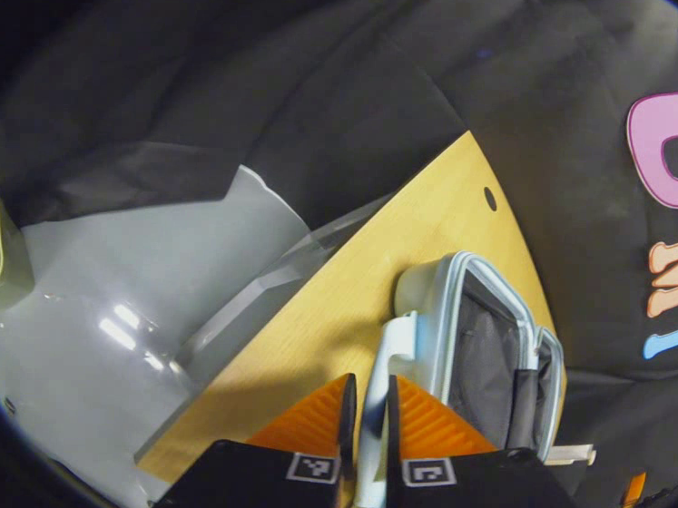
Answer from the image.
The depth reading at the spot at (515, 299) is 9.8 inches.
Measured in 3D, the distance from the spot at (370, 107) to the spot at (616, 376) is 55.3 inches.
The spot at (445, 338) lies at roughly 6.2 inches from the camera.
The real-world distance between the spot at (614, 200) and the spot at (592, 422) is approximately 37.2 inches.
